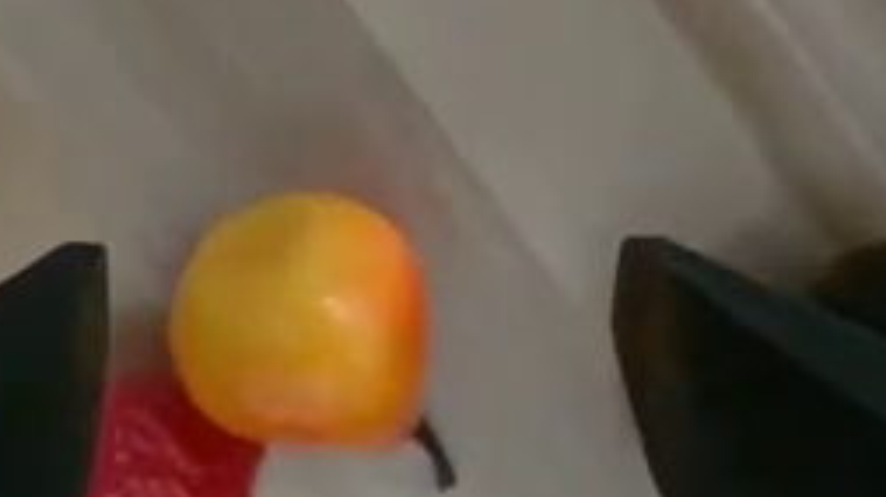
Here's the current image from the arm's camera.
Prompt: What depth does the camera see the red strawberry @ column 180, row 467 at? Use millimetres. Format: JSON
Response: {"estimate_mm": 137}

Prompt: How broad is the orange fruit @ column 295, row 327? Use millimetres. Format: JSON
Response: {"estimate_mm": 30}

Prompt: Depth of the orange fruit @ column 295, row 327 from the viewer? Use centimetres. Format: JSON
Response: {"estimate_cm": 12.9}

